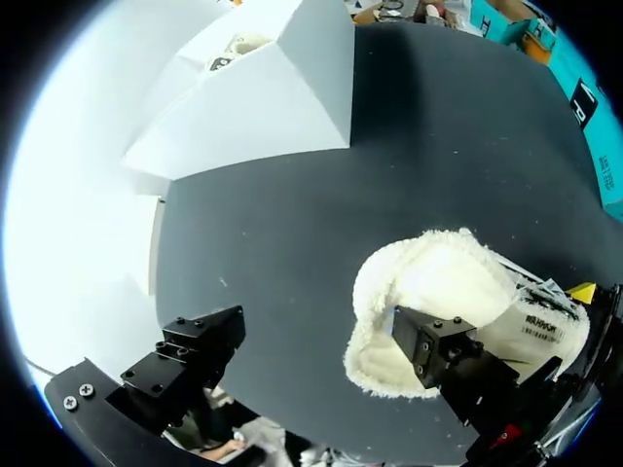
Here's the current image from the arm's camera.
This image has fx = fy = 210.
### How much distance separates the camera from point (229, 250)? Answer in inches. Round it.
10 inches

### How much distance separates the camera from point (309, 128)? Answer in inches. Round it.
7 inches

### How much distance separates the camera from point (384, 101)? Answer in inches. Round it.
7 inches

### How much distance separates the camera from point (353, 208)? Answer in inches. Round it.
8 inches

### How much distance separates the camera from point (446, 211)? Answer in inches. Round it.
6 inches

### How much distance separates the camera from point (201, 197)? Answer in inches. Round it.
12 inches

